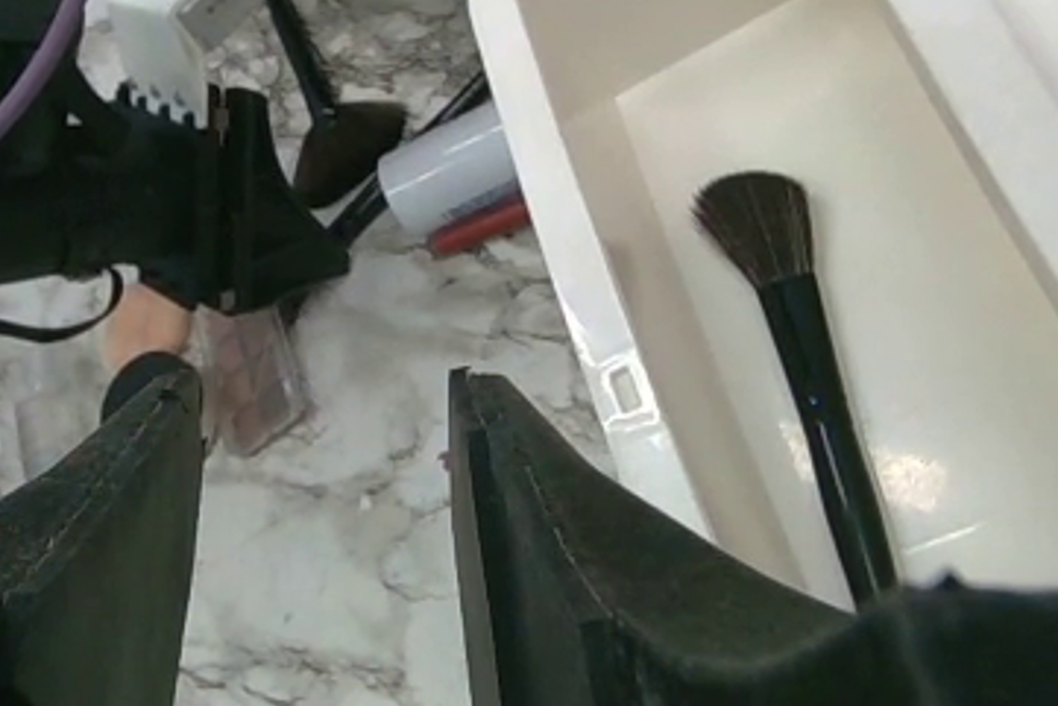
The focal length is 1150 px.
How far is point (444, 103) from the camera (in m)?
0.59
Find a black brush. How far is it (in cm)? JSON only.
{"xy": [807, 358], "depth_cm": 28.2}
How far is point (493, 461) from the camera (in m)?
0.11
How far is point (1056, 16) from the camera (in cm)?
21.0
